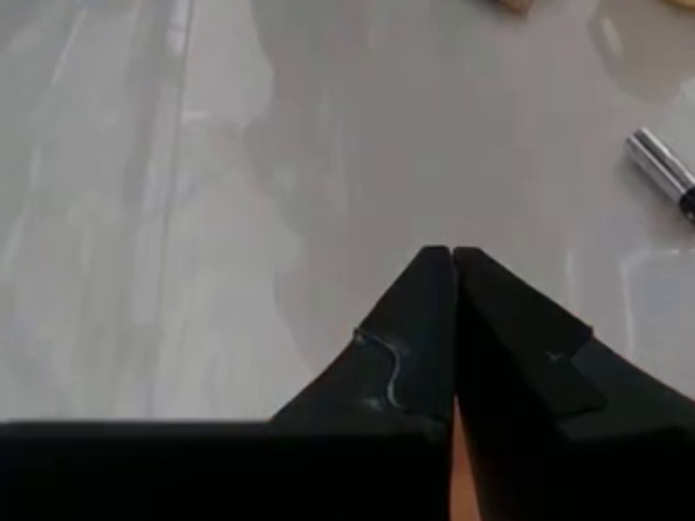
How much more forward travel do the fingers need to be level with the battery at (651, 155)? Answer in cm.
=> About 18.4 centimeters along the axis.
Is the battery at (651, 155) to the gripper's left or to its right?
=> right
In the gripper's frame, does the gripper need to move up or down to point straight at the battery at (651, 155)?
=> It's down in the gripper's frame.
